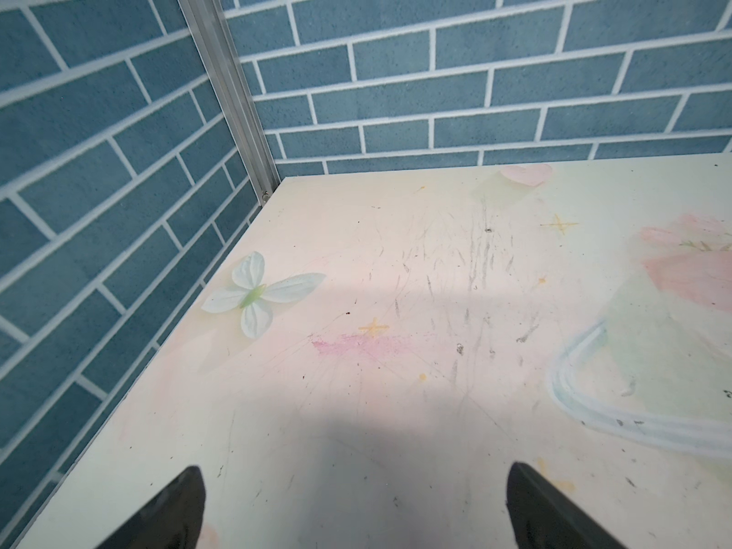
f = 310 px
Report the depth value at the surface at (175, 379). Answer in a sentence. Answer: The estimated depth of the surface at (175, 379) from the camera is 23.3 cm.
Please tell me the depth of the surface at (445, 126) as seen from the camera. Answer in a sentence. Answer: Relative to the camera, the surface at (445, 126) sits at a depth of 40.1 cm.
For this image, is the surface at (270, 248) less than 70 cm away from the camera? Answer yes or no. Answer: yes
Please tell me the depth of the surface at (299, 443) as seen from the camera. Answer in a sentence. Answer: The camera is separated from the surface at (299, 443) by 18.4 cm.
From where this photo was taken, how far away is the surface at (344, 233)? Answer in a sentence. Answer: The photo places the surface at (344, 233) at a depth of 33.5 cm.
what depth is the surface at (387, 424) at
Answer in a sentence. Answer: In camera coordinates, the surface at (387, 424) has a depth of 18.5 cm.
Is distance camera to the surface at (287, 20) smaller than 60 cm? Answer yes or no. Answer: yes
